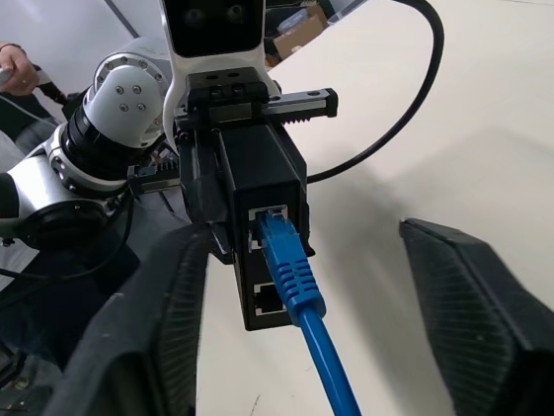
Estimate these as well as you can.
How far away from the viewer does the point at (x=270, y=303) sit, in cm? ~14.1 cm
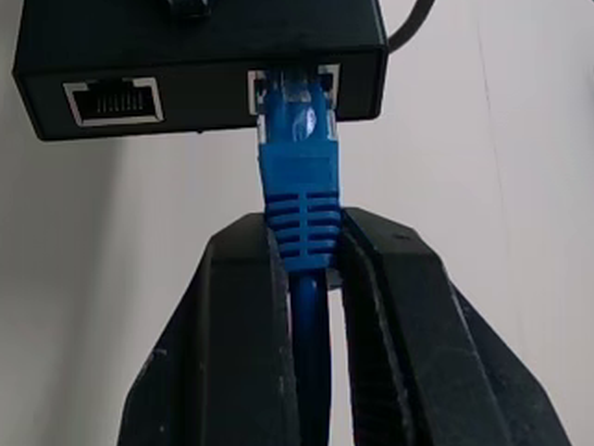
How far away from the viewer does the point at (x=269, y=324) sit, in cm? ~7.0 cm
